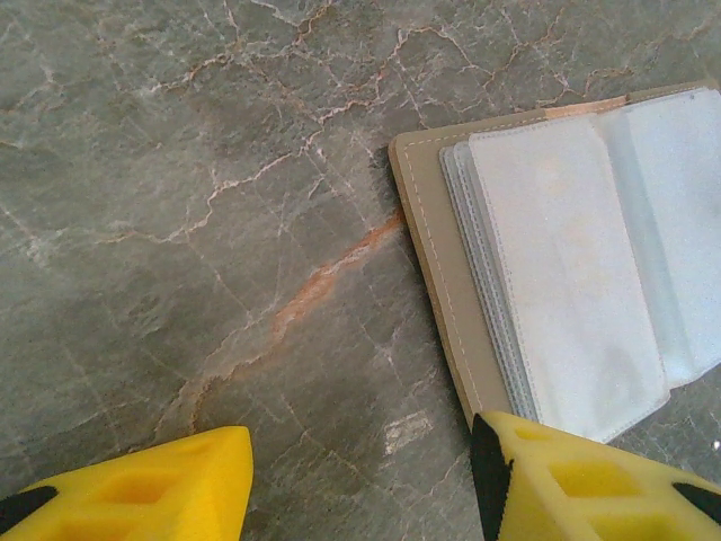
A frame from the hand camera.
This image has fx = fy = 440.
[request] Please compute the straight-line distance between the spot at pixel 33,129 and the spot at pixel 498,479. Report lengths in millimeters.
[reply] Roughly 110mm
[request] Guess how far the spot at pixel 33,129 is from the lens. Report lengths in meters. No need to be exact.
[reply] Roughly 0.09m
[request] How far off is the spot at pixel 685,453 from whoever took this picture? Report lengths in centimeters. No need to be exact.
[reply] Roughly 16cm
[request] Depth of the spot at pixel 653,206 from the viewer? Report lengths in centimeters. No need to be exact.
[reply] Roughly 15cm
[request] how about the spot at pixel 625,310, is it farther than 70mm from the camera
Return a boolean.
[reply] True
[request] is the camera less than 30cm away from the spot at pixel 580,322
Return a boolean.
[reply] True
